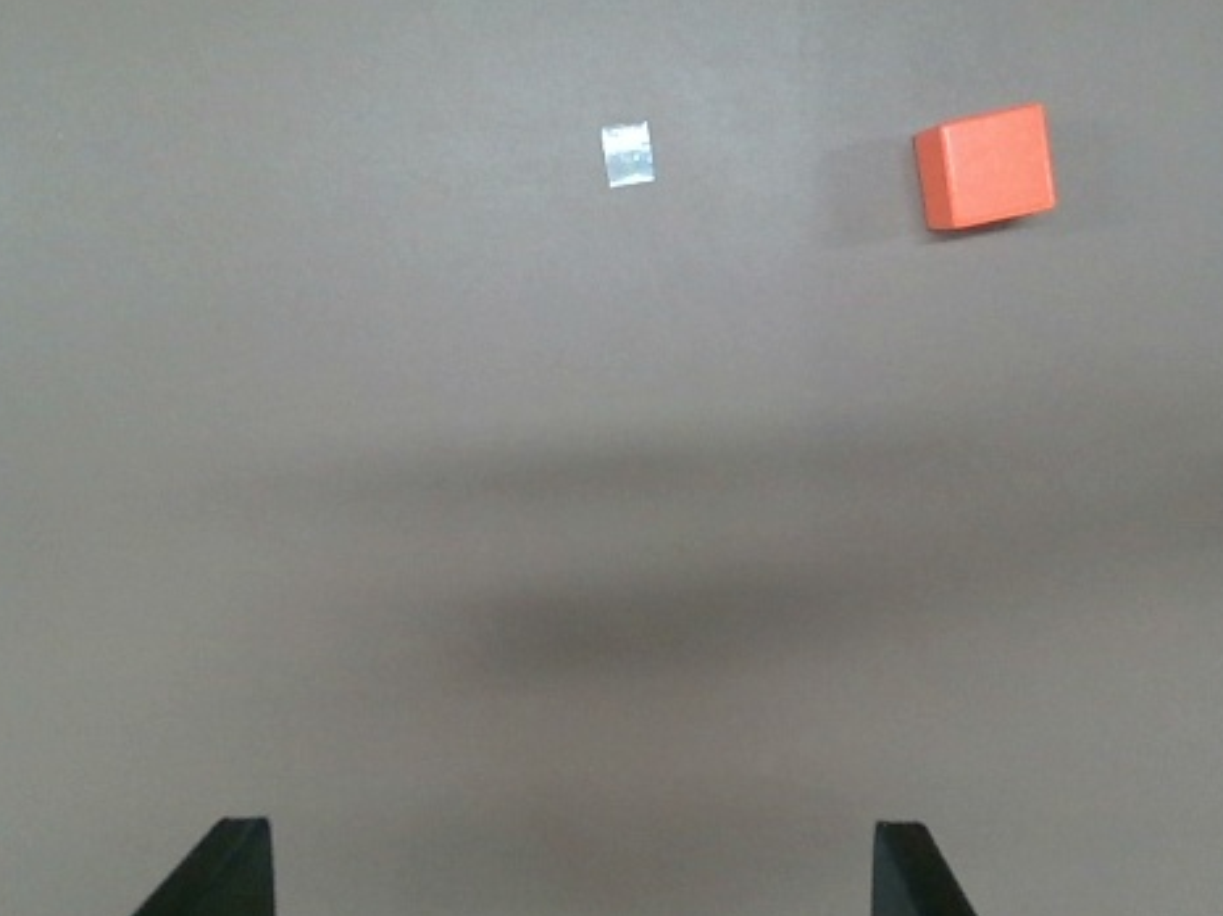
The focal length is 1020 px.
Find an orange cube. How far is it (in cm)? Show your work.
Location: (984, 164)
Opposite edges: (921, 181), (1050, 155)
Size in the image = √((1050 - 921)² + (181 - 155)²) = 132 px
Actual size ≈ 6.1 cm
Distance = focal length × actual size / size in the image = 1020 × 6.1 / 132 = 47.1 cm
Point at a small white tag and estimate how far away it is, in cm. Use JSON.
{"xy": [627, 156], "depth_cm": 52.6}
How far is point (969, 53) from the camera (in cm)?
51.2
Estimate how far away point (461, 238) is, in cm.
53.6
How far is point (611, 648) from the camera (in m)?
0.58
